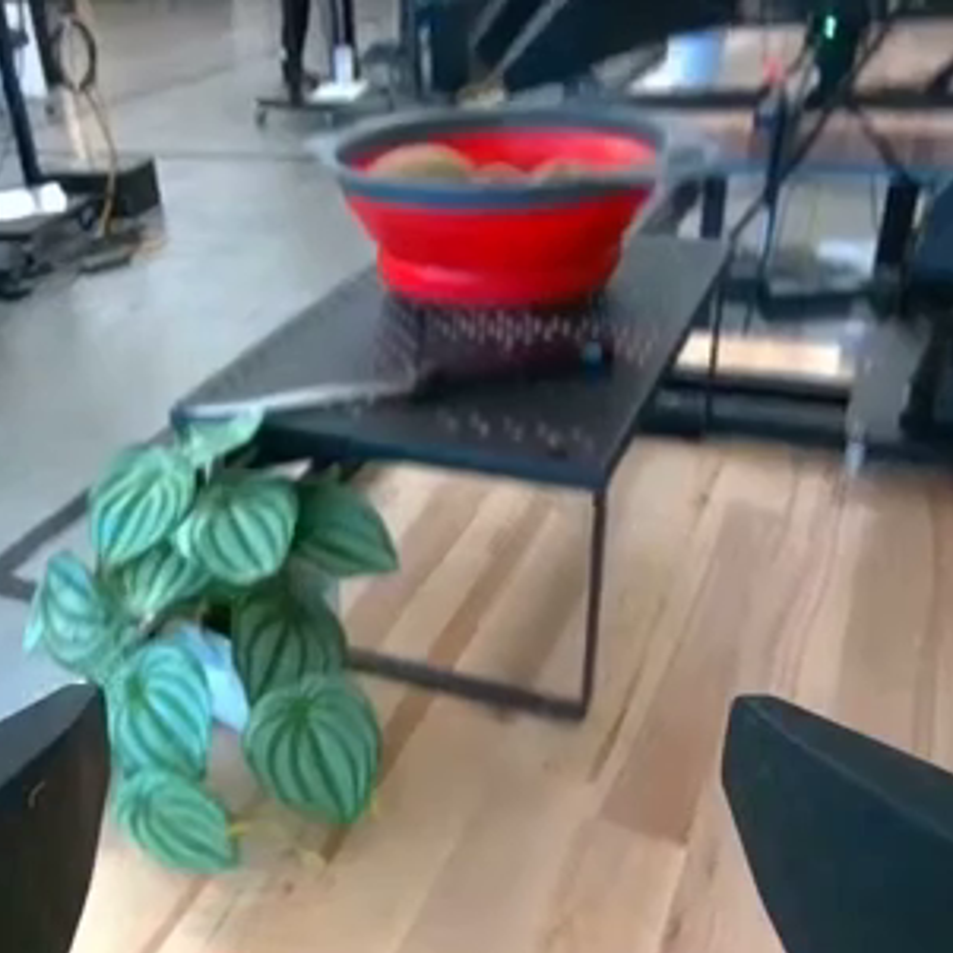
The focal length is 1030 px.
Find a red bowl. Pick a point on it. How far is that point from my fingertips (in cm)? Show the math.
Where the fingertips would meet: at (427, 758), depth ≈ 11.0 cm
Red bowl: at (511, 242), depth ≈ 52.8 cm
Forward = object depth - fingertip depth = 52.8 - 11.0 = 41.8 cm
Right of the fingertips ≈ 8.2 cm
Down from the fingertips ≈ -19.2 cm
Straight-line distance = √(forward² + right² + down²) = √(41.8² + 8.2² + (-19.2)²) = 46.7 cm
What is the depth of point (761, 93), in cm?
163.7
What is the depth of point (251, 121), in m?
5.971
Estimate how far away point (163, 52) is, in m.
6.651
